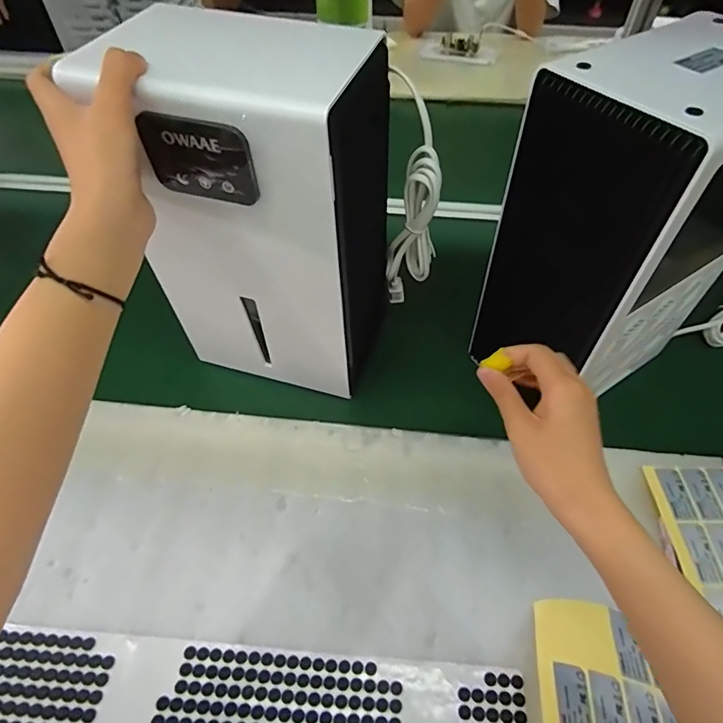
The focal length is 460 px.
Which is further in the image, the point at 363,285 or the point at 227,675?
the point at 363,285

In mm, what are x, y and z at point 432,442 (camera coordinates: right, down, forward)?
(80, 88, 502)

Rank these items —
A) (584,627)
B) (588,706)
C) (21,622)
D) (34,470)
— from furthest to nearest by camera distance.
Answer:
1. (21,622)
2. (584,627)
3. (588,706)
4. (34,470)

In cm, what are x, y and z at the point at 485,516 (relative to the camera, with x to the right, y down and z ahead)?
(12.5, 15.5, 45.6)

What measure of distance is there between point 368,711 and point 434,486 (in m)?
0.193

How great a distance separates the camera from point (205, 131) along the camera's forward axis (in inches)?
12.02

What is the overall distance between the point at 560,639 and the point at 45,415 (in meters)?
0.412

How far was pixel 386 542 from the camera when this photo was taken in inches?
17.46

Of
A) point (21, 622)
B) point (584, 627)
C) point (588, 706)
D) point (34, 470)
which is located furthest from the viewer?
point (21, 622)

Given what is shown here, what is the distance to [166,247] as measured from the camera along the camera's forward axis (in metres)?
0.431

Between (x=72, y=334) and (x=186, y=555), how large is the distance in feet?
0.847

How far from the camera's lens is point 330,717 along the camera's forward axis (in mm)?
372

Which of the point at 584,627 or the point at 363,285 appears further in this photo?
the point at 363,285

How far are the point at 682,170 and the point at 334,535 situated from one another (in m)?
0.403

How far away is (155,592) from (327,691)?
0.177 metres

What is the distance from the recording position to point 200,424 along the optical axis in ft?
1.713

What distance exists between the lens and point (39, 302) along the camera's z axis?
28.0 cm

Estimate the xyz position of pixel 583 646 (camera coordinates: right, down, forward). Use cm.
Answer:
(18.0, 22.9, 36.7)

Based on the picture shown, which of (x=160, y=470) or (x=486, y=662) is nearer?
(x=486, y=662)

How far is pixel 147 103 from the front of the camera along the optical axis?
12.11 inches

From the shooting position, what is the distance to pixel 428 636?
40.0cm

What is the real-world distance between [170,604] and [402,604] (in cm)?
20.7

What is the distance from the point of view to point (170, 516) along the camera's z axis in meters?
0.471
